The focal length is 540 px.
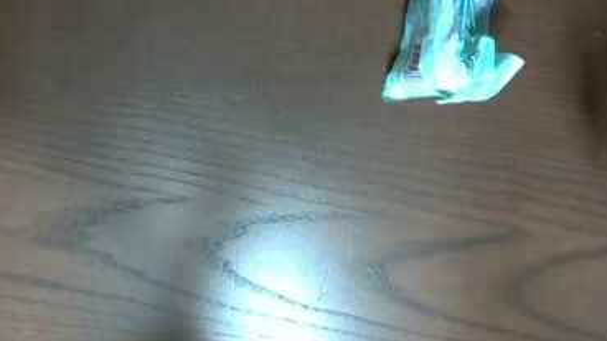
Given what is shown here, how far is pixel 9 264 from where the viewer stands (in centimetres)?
34.4

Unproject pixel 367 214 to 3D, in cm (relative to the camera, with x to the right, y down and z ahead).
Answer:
(4.0, 2.9, 34.6)

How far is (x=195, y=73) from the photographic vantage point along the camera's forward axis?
31.4cm

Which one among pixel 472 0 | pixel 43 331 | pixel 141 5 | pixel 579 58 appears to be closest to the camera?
pixel 472 0

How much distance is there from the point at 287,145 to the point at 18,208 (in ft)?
0.58

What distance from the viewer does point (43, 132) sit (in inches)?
12.58

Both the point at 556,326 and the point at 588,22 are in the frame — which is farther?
the point at 556,326

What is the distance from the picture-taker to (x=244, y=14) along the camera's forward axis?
30.6 centimetres

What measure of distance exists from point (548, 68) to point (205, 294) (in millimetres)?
257

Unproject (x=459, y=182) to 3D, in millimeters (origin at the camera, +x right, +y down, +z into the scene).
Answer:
(98, 8, 342)

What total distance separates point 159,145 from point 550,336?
0.985 feet

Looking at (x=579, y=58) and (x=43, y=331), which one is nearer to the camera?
(x=579, y=58)

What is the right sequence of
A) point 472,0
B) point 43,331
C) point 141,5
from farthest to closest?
point 43,331 → point 141,5 → point 472,0

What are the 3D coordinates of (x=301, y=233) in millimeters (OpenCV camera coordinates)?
(-2, 41, 348)

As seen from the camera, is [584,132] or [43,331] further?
[43,331]

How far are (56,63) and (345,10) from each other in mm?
170

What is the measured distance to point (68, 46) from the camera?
1.003 ft

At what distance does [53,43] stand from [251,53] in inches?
4.50

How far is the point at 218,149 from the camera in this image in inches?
12.92

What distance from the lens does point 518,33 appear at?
31.7 cm

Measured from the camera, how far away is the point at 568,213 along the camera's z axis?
35.3 cm

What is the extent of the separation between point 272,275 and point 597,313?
0.752 ft

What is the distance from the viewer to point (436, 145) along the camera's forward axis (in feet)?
1.10
